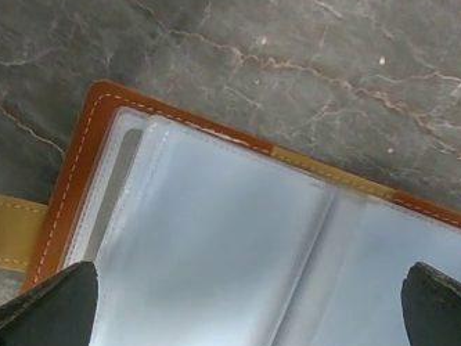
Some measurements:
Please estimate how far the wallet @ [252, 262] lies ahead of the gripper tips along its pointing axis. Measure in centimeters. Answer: 1.4 cm
